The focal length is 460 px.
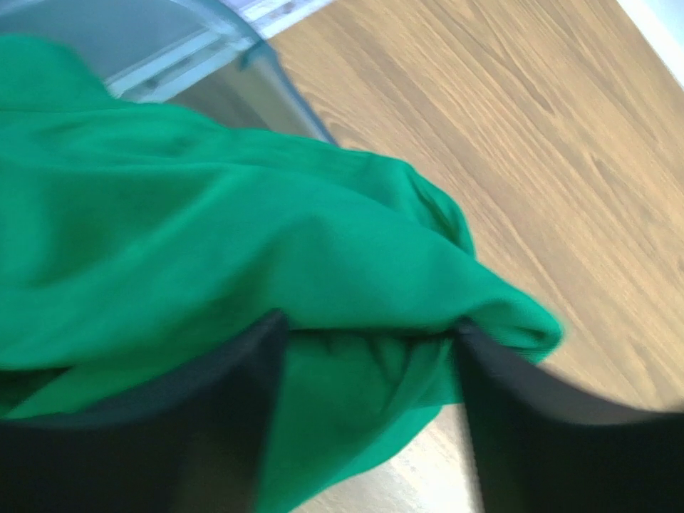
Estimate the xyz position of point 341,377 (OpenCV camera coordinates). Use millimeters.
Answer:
(0, 40, 155)

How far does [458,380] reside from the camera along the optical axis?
12.5cm

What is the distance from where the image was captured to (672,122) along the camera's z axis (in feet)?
1.36

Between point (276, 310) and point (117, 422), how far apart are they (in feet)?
0.28

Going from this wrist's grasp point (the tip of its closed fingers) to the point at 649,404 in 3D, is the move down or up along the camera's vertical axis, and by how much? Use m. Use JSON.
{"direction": "down", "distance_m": 0.101}

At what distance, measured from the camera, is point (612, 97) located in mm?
402

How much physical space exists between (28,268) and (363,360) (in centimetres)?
12.4

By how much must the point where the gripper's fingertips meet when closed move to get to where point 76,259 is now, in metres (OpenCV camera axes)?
(-0.104, -0.020, 0.028)

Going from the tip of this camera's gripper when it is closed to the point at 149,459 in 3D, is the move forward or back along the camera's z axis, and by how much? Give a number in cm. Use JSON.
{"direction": "back", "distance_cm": 8.2}

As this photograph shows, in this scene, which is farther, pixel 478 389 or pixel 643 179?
pixel 643 179

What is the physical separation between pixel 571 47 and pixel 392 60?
177mm

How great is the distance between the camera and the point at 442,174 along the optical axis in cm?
35.1

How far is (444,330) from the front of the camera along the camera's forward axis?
14.1 centimetres

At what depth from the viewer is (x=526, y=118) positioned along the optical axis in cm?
37.6

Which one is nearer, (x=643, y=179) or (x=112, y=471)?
(x=112, y=471)

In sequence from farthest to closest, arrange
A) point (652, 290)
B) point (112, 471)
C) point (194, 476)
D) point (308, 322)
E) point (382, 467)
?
point (652, 290)
point (382, 467)
point (308, 322)
point (194, 476)
point (112, 471)

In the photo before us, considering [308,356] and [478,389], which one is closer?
[478,389]

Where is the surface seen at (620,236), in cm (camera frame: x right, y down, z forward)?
(24.0, -1.8, 37.7)

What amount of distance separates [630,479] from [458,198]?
32.0 cm

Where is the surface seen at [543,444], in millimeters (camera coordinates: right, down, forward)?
(26, 25, 58)

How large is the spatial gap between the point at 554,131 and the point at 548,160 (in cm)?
2.9

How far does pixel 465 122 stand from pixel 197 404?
1.098ft

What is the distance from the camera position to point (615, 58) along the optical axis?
411 millimetres

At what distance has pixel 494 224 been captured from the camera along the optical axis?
1.157 feet

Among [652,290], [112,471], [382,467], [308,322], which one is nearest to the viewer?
[112,471]

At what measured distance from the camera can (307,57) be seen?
344 mm

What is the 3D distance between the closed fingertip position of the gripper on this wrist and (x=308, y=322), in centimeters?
1.9
